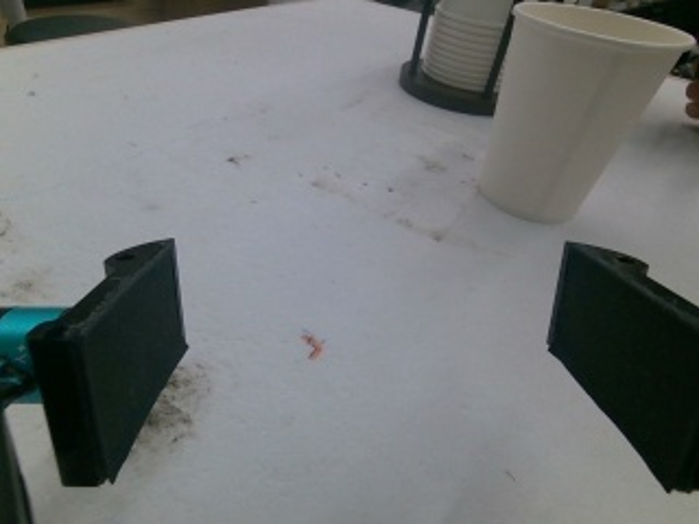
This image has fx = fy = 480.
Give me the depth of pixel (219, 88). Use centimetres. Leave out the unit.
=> 34.0
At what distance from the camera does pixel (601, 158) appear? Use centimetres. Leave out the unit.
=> 23.1
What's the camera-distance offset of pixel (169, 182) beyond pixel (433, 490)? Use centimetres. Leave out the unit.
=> 10.3
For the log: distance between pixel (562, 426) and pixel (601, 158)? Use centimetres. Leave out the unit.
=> 13.8
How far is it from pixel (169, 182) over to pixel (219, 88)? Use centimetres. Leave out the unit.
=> 13.7
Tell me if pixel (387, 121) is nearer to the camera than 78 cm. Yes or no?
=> yes
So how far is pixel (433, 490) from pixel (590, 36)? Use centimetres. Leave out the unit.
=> 18.0
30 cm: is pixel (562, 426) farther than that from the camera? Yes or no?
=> no
